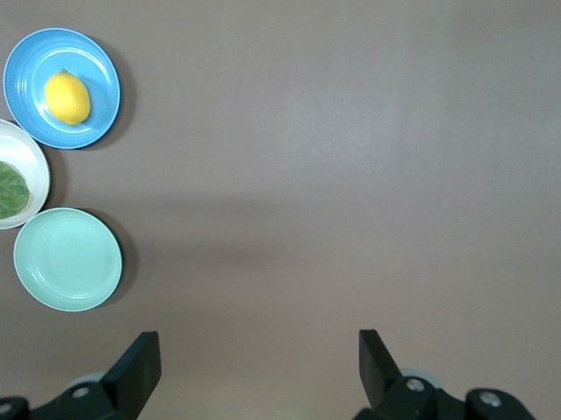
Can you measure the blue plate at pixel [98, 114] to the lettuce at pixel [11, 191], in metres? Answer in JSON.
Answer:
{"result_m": 0.208}
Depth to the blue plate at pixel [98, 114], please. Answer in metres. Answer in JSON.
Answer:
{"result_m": 0.598}
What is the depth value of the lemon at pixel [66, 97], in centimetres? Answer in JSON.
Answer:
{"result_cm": 53.7}
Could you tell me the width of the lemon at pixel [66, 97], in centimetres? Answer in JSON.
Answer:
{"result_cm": 6.5}
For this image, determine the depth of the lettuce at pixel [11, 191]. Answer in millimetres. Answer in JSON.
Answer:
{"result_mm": 599}
